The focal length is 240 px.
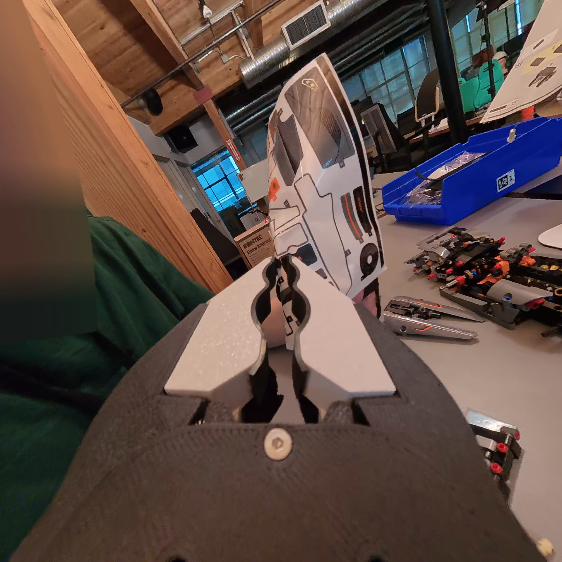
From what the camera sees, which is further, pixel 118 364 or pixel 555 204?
pixel 555 204

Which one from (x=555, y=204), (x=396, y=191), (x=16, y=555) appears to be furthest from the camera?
(x=396, y=191)

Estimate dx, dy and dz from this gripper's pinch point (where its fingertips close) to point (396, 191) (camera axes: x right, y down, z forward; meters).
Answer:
(0.319, -0.234, 0.503)

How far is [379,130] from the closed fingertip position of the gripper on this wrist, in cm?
179.2

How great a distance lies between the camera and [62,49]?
1.740 ft

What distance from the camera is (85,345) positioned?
0.752 feet

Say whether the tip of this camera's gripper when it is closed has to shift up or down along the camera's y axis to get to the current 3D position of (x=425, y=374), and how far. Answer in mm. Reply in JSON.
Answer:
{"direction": "down", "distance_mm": 42}

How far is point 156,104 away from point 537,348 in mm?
5591

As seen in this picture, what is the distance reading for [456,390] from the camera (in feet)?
0.763

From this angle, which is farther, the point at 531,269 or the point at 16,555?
the point at 531,269

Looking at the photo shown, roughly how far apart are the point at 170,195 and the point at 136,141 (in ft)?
0.524

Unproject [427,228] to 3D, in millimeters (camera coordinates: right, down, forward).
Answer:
(340, -122, 547)

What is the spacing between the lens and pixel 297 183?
14.4cm

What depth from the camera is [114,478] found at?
44 millimetres

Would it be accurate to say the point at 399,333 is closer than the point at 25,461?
No

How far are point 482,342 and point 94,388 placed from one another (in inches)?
15.93

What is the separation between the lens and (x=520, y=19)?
4.471 meters

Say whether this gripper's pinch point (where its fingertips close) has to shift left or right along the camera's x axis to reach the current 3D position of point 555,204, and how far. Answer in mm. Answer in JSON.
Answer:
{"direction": "right", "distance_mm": 463}

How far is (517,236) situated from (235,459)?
20.43 inches

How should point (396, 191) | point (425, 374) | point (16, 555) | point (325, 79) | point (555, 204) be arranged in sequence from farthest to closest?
point (396, 191)
point (555, 204)
point (325, 79)
point (425, 374)
point (16, 555)

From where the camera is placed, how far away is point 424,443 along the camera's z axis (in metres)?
0.053

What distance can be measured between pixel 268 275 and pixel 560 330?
12.15 inches

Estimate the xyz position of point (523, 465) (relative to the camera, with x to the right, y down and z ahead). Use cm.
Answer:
(17.5, 13.3, 17.0)

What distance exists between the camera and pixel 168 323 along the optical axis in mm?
323

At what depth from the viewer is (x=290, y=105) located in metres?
0.134

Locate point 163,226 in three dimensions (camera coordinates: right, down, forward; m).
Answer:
(-0.321, -0.149, 0.645)

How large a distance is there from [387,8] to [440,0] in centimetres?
565.4
